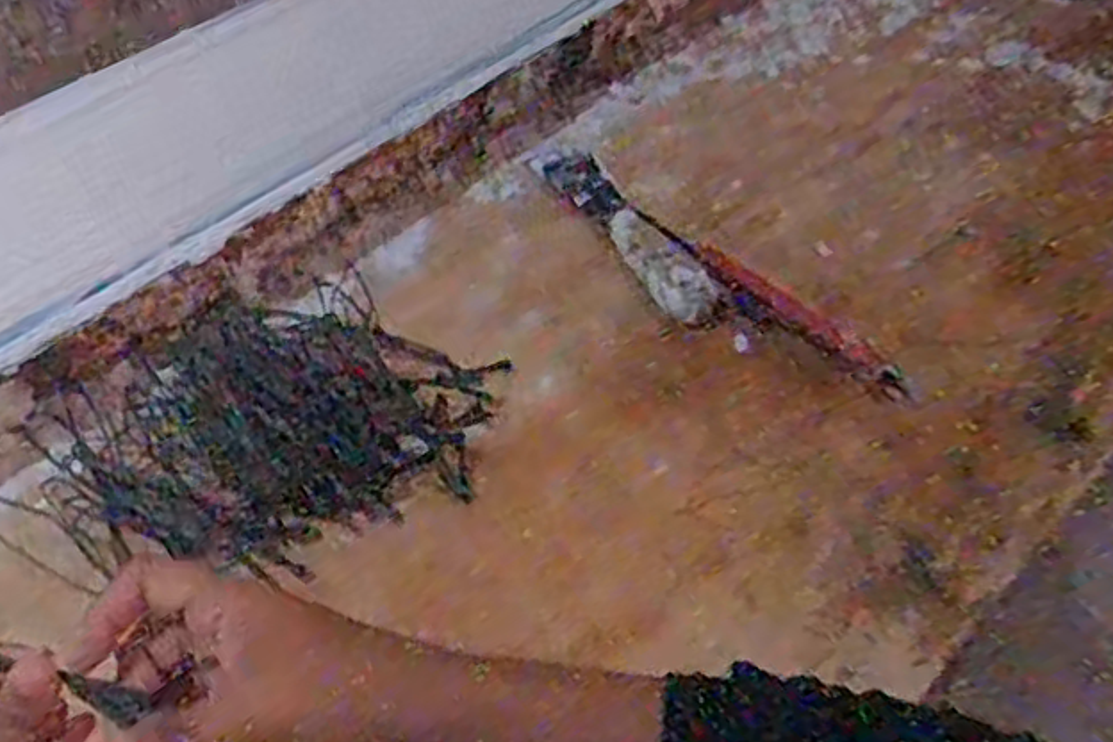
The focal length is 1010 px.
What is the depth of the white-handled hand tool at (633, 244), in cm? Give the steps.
Edges: (555, 149), (713, 323)
True size across the view ≈ 14.7 cm
Size in pixels = √((713 − 555)² + (323 − 149)²) = 235 px
Depth = focal length × true size / size in pixels = 1010 × 14.7 / 235 = 63.2 cm
